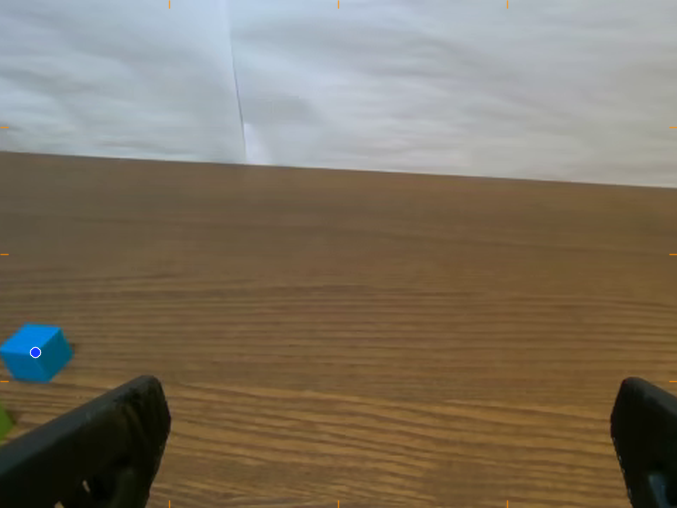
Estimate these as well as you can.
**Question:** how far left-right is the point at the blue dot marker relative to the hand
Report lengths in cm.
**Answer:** left 23.7

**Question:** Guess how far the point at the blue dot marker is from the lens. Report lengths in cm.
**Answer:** 30.4

